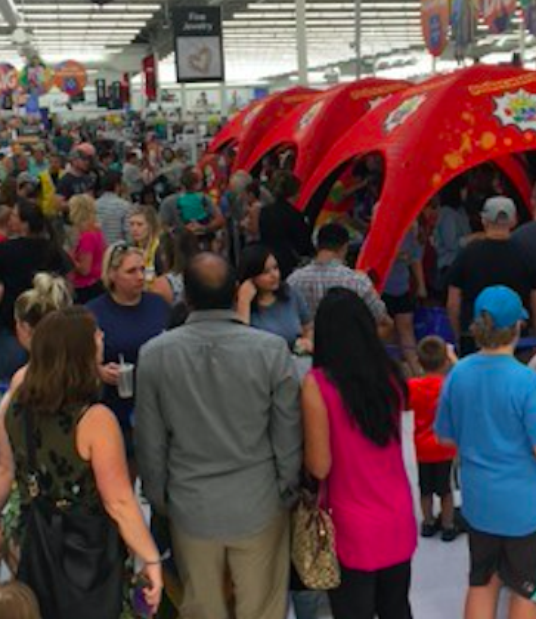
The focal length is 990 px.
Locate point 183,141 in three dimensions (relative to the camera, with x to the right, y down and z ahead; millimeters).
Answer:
(-1487, -2972, 17619)

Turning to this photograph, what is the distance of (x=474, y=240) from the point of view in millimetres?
5218

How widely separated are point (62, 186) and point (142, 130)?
12.9 m

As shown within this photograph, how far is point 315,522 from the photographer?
107 inches

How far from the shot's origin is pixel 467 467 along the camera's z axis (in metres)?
2.97

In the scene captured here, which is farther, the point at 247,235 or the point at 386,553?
the point at 247,235

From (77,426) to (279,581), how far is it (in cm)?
78

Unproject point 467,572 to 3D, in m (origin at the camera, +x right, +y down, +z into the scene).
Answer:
(0.82, 1.08, 4.04)

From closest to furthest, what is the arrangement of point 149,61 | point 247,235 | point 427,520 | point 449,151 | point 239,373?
point 239,373
point 427,520
point 449,151
point 247,235
point 149,61

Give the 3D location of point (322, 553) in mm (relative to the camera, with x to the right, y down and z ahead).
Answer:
(150, 668, 2708)

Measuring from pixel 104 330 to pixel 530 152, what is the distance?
18.5ft

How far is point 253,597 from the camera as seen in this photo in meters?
2.73

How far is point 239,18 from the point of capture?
29.7m

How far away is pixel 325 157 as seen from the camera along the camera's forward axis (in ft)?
29.0

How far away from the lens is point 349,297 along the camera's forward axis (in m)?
2.64

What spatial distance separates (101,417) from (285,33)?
34004 mm

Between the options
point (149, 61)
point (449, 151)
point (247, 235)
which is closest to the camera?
point (449, 151)

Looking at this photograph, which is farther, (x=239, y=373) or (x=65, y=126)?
(x=65, y=126)

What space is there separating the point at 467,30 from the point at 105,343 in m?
8.45

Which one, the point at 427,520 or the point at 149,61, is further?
the point at 149,61

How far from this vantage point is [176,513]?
2693 mm

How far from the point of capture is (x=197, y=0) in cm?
2149

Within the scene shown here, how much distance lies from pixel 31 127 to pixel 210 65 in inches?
466
